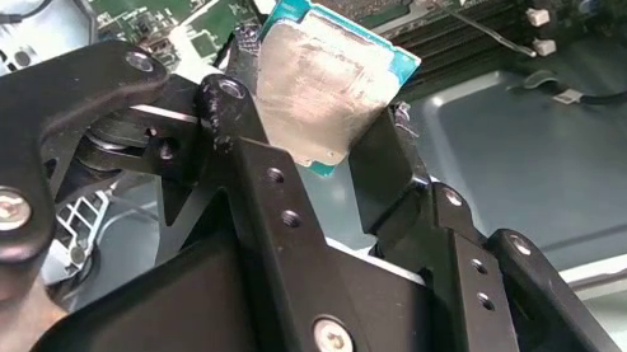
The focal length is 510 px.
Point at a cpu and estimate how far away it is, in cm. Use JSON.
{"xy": [322, 70], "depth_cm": 14.3}
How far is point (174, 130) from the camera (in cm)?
10.7
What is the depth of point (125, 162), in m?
0.103
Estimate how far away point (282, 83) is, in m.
0.145
